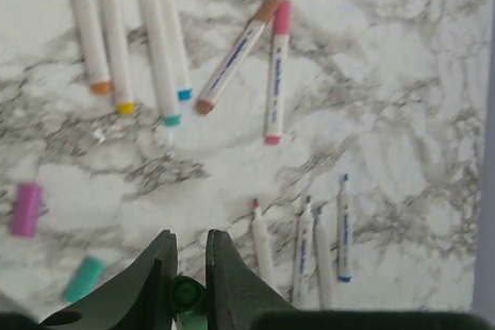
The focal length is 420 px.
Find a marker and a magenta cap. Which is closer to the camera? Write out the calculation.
Marker: at (228, 67), depth ≈ 31.8 cm
Magenta cap: at (28, 208), depth ≈ 23.5 cm
Compare the depths: 23.5 < 31.8
Closer to the camera: magenta cap
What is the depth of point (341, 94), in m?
0.42
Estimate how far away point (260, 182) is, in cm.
35.7
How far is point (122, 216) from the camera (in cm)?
28.0
